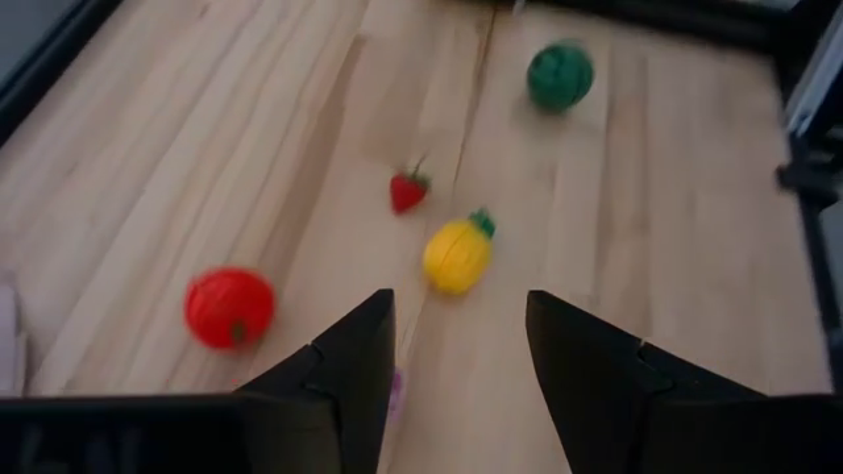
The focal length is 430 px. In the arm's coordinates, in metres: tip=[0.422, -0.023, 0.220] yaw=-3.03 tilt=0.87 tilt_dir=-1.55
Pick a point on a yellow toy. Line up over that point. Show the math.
Yellow toy: at (457, 252)
Going straight down, the gripper lands at: (406, 422)
Error right in the picture ≈ 0.032 m
Error up in the picture ≈ 0.111 m
Picture right, in the arm's axes = (cos(yaw), sin(yaw)) = (cos(-3.03), sin(-3.03)) = (-0.994, -0.111)
Picture up, in the arm's axes = (-sin(yaw), cos(yaw)) = (0.111, -0.994)
Move = error right × picture right + error up × picture up = 0.032 × (-0.994, -0.111) + 0.111 × (0.111, -0.994) = (-0.019, -0.114) m
Goal = tip + move = (0.422, -0.023) + (-0.019, -0.114) = (0.403, -0.137) m
Distance to move = √((-0.019)² + (-0.114)²) = 0.116 m
Lined up to begin with (within 0.02 m)? 0.116 ≥ 0.02, so no
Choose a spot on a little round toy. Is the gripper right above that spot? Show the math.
Little round toy: at (229, 302)
Going straight down, the gripper lands at: (406, 422)
Error right in the picture ≈ -0.122 m
Error up in the picture ≈ 0.065 m
Picture right, in the arm's axes = (cos(yaw), sin(yaw)) = (cos(-3.03), sin(-3.03)) = (-0.994, -0.111)
Picture up, in the arm's axes = (-sin(yaw), cos(yaw)) = (0.111, -0.994)
Move = error right × picture right + error up × picture up = -0.122 × (-0.994, -0.111) + 0.065 × (0.111, -0.994) = (0.128, -0.051) m
Goal = tip + move = (0.422, -0.023) + (0.128, -0.051) = (0.550, -0.074) m
Distance to move = √(0.128² + (-0.051)²) = 0.138 m
Lined up (within 0.02 m)? 0.138 ≥ 0.02, so no
